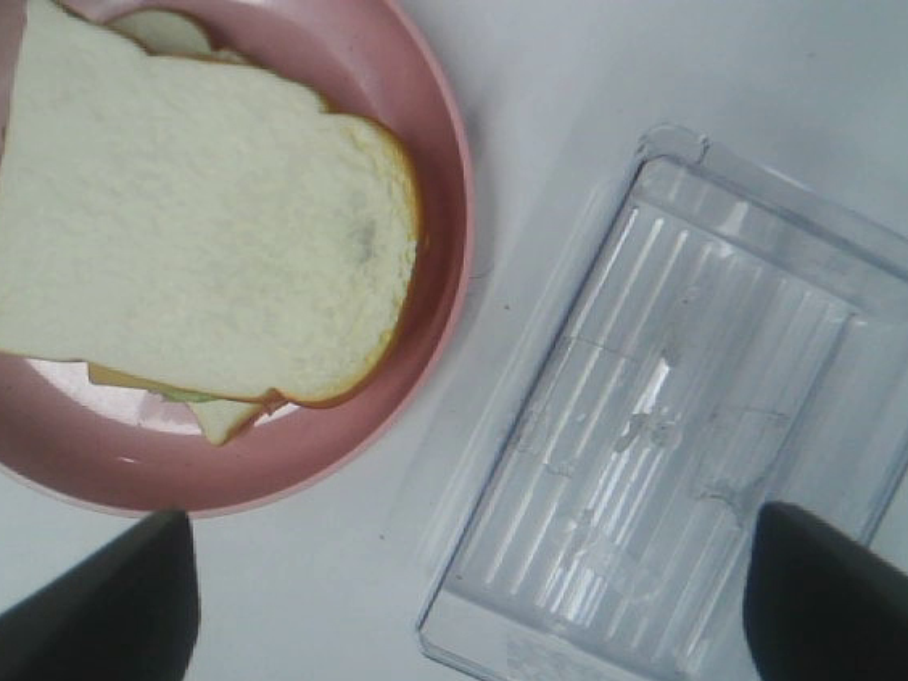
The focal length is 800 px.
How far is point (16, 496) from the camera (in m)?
0.303
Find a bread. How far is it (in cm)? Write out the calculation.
Pixel: (202, 232)
Endpoints: (1, 170), (415, 258)
Size in pixels = √((415 - 1)² + (258 - 170)²) = 423 px
Physical size ≈ 12.7 cm
Depth = focal length · physical size / size in pixels = 800 · 12.7 / 423 = 24.0 cm
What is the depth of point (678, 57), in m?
0.306
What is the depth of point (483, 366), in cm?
31.5
